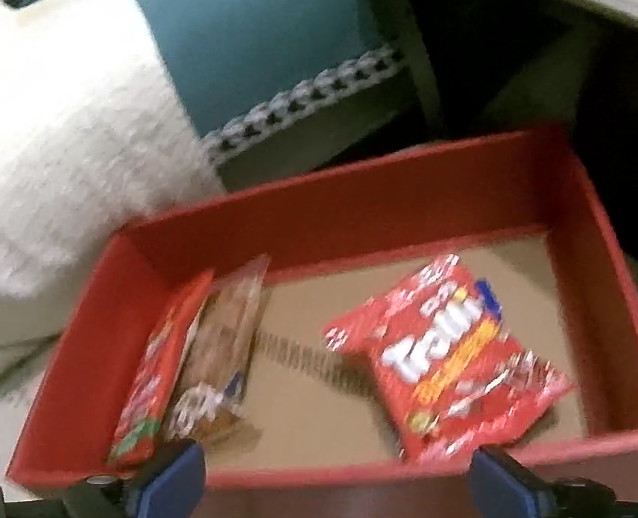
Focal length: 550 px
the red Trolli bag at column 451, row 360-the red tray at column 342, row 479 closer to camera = red tray
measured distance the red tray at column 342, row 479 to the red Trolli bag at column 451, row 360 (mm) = 85
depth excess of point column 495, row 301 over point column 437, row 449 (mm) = 69
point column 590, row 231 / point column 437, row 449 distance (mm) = 119
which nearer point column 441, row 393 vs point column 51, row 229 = point column 441, row 393
